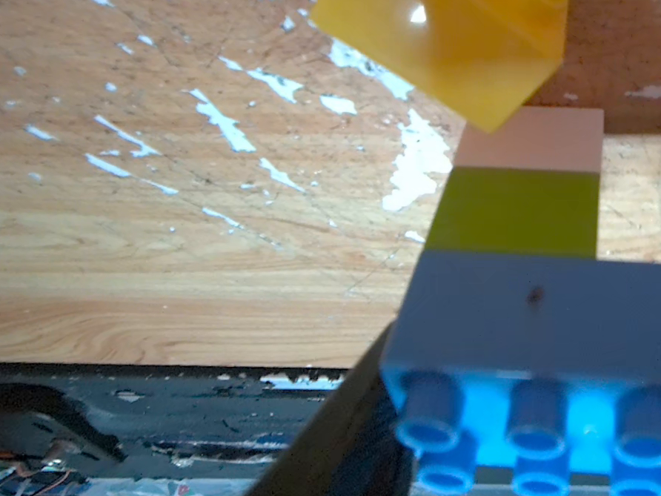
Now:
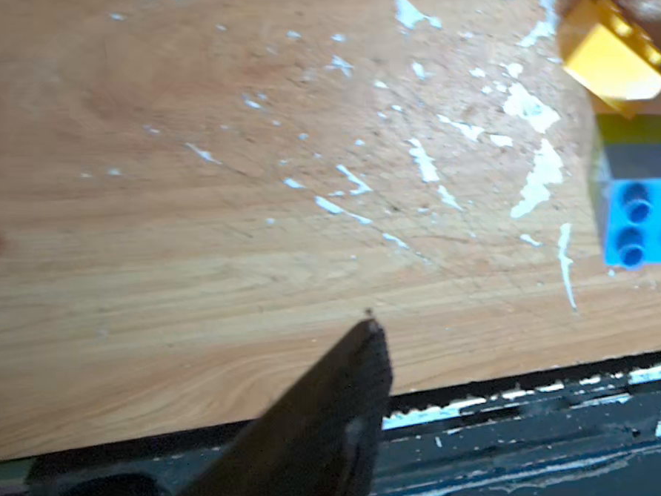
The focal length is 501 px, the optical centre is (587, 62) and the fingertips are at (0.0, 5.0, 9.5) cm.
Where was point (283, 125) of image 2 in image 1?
out of view
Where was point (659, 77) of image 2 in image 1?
[542, 61]
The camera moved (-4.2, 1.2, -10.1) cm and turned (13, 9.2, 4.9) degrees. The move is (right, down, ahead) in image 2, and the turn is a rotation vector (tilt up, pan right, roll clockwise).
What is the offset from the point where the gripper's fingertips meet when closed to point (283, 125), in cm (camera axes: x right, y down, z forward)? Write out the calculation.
Same point in image 1: out of view, so can't triangulate
Depth by eye ≈ 18.9 cm
Right of the camera ≈ -11.5 cm
Down from the camera ≈ 2.2 cm
Offset = (right, down, depth) - fingertips = (-11.5, 2.2, 18.9) - (0.0, 5.0, 9.5) = (-11.5, -2.8, 9.4) cm
If I closed now, would that point be between the fingertips? no
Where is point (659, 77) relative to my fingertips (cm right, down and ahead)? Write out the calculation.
Same point in image 1: (542, 61)
Lens distortion: small
Corrected for the turn = (542, 61) rotated by (-13, -9.2, -4.9) degrees = (461, 186)
Shift in x = 461 - 659 = -198 px
Pixels from centre = 461 - 587 = -126 px
Depth = (focal length × move right - pixels from centre × move ahead) / shift = (501 × (-4.2) - (-126) × (-10.1)) / (-198) = (-2104.2 - 1272.6) / (-198) = -3376.8 / (-198) = 17.1 cm
Right of the camera = (x - centre x) × depth / focal length = (659 - 587) × 17.1 / 501 = 2.5 cm
Down from the camera = (y - centre y) × depth / focal length = (77 - 62) × 17.1 / 501 = 0.5 cm
Offset = (right, down, depth) - fingertips = (2.5, 0.5, 17.1) - (0.0, 5.0, 9.5) = (2.5, -4.5, 7.6) cm
If I closed now, would that point be between the fingertips? no
